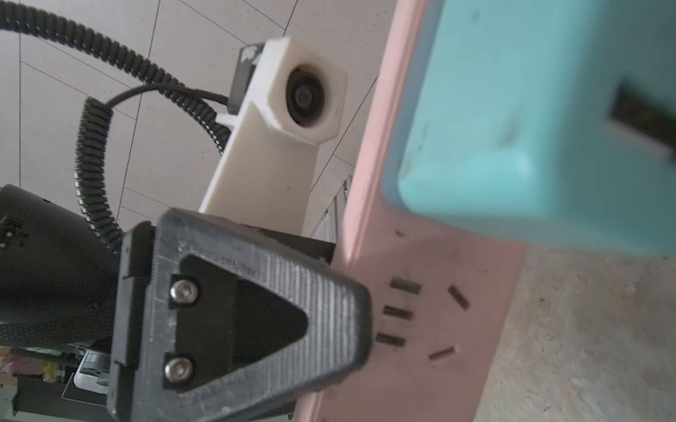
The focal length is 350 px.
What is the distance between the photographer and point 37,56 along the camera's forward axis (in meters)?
0.474

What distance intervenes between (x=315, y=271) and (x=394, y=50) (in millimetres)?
54

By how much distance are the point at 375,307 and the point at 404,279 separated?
1.0 centimetres

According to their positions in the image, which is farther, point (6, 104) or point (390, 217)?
point (6, 104)

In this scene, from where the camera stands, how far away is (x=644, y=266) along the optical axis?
0.482ft

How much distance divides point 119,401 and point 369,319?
3.95 inches

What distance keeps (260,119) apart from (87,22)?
421mm

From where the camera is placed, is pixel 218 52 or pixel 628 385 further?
pixel 218 52

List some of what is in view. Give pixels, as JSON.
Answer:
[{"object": "empty USB port", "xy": [647, 130]}]

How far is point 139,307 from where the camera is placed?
0.406ft

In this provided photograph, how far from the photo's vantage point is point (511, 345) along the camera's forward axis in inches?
7.45

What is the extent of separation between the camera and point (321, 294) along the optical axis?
0.081m

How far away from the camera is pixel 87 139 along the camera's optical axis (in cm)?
13.9

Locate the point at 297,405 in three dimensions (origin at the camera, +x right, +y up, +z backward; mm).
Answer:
(-12, -54, -98)

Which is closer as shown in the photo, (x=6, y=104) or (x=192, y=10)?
(x=192, y=10)

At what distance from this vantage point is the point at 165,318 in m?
0.114

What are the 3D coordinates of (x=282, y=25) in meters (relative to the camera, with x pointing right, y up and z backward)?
(-0.065, 0.205, -0.462)

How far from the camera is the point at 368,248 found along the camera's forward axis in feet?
0.275
